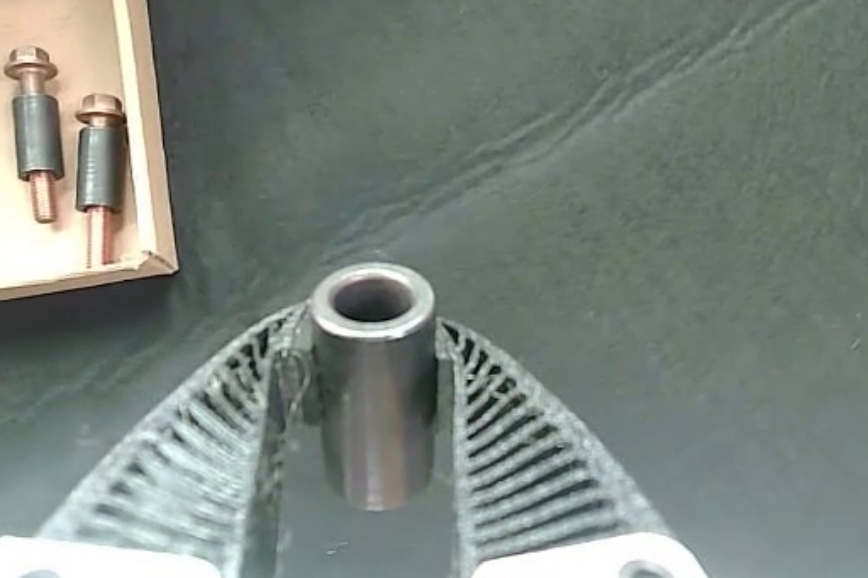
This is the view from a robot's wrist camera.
The smooth grey gripped sleeve — how long is it? 4.2 cm.
Does a 4.8 cm opening suffice to grasp the smooth grey gripped sleeve across its width? Yes.
So how far is the cardboard box at (133, 38) from the smooth grey gripped sleeve at (373, 422)? 23.7 cm.
Checking: how far is the cardboard box from my camera right now? 30.9 cm.
What is the depth value of the smooth grey gripped sleeve? 12.0 cm.
